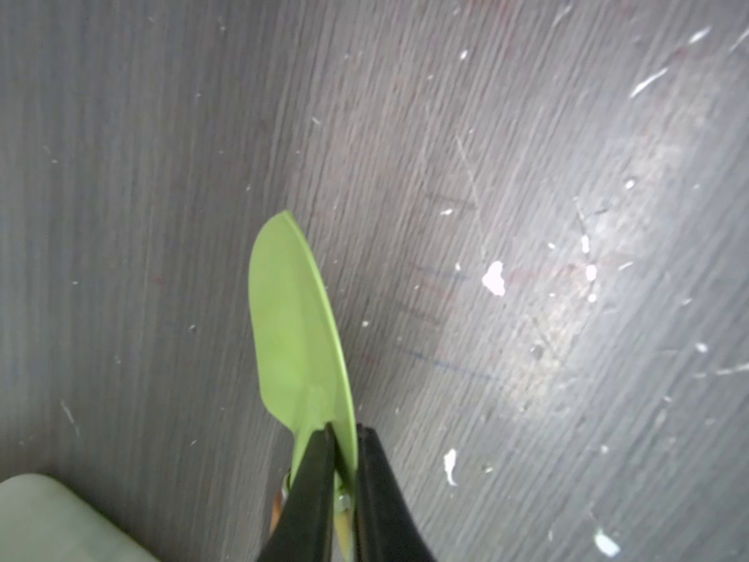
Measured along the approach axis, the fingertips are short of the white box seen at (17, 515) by 4 cm.
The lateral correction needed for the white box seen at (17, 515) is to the left.
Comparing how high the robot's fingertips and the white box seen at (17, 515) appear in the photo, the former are higher.
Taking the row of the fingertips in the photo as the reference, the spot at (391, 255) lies above it.
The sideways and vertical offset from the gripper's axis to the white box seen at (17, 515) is 18 cm to the left and 11 cm down.
